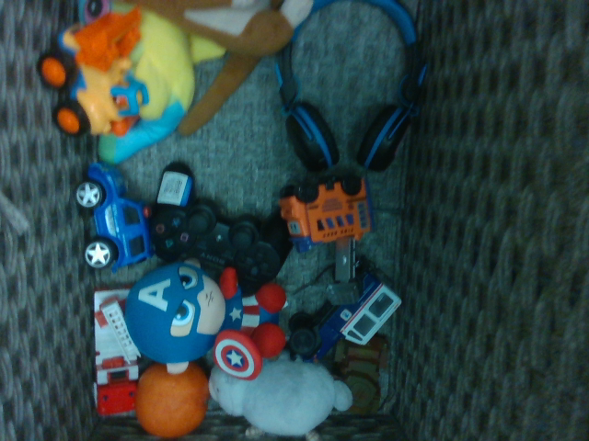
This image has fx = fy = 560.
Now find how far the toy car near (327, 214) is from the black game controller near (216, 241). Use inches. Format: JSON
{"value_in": 4.8}
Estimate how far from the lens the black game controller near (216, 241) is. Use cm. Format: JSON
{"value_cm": 58.2}
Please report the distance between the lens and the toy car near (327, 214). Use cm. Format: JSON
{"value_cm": 54.3}
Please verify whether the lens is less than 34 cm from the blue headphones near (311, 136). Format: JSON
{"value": false}
